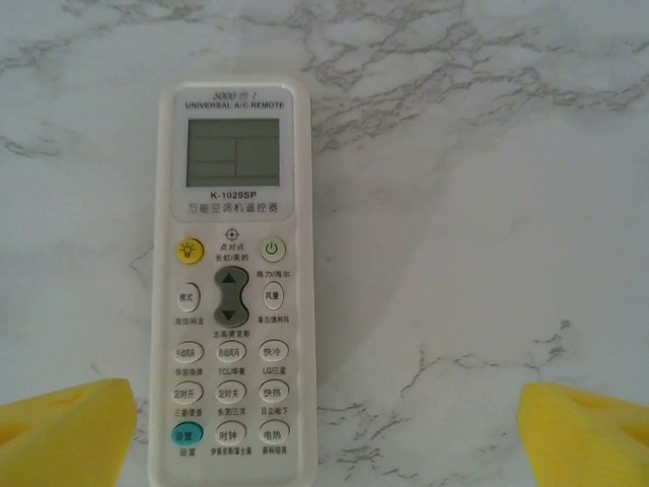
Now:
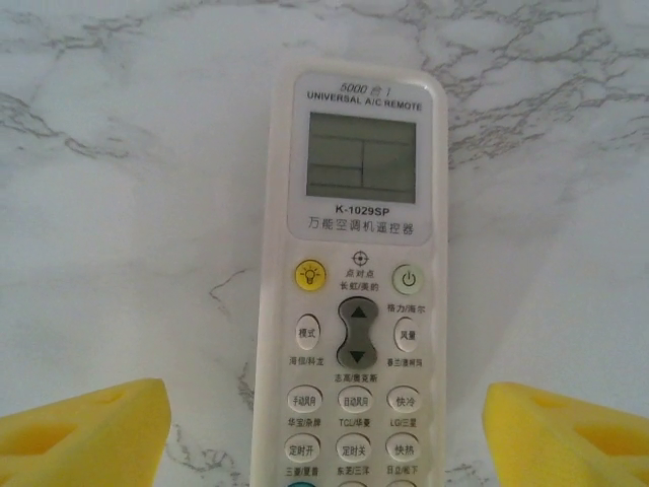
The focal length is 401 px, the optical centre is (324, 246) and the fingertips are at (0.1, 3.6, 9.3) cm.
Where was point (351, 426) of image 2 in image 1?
[229, 374]
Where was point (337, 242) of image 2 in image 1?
[212, 223]
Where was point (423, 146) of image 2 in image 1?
[285, 138]
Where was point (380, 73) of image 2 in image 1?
[248, 80]
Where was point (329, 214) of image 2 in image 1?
[205, 200]
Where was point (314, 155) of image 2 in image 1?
[195, 153]
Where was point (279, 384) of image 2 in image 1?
[167, 341]
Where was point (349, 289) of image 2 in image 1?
[223, 260]
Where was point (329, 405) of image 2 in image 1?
[209, 357]
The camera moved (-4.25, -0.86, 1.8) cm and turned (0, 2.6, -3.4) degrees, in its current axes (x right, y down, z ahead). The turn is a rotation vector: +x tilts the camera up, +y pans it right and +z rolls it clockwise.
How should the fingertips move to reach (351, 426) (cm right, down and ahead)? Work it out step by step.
Match in image 1: (229, 374)
Lens distortion: small
With the camera's turn undone = (229, 374) rotated by (0, -2.6, 3.4) degrees = (202, 369)
Disparity in x = 202 - 351 = -149 px
Pixels from centre = 202 - 324 = -122 px
Depth = (focal length * move right - pixels from centre * move ahead) / disparity = (401 * (-4.25) - (-122) * 1.8) / (-149) = (-1704.25 - (-219.6)) / (-149) = -1484.65 / (-149) = 10.0 cm
Right of the camera = (x - centre x) * depth / focal length = (351 - 324) * 10.0 / 401 = 0.7 cm
Down from the camera = (y - centre y) * depth / focal length = (426 - 246) * 10.0 / 401 = 4.5 cm
From the fingertips = (right, down, depth) - fingertips = (0.7, 4.5, 10.0) - (0.1, 3.6, 9.3) = (0.6, 0.9, 0.7) cm
Between the fingers? maybe
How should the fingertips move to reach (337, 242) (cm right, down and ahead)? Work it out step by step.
Match in image 1: (212, 223)
Lens distortion: small
With the camera's turn undone = (212, 223) rotated by (0, -2.6, 3.4) degrees = (194, 215)
Disparity in x = 194 - 337 = -143 px
Pixels from centre = 194 - 324 = -130 px
Depth = (focal length * move right - pixels from centre * move ahead) / disparity = (401 * (-4.25) - (-130) * 1.8) / (-143) = (-1704.25 - (-234)) / (-143) = -1470.25 / (-143) = 10.3 cm
Right of the camera = (x - centre x) * depth / focal length = (337 - 324) * 10.3 / 401 = 0.3 cm
Down from the camera = (y - centre y) * depth / focal length = (242 - 246) * 10.3 / 401 = -0.1 cm
From the fingertips = (right, down, depth) - fingertips = (0.3, -0.1, 10.3) - (0.1, 3.6, 9.3) = (0.2, -3.7, 1.0) cm
Between the fingers? no
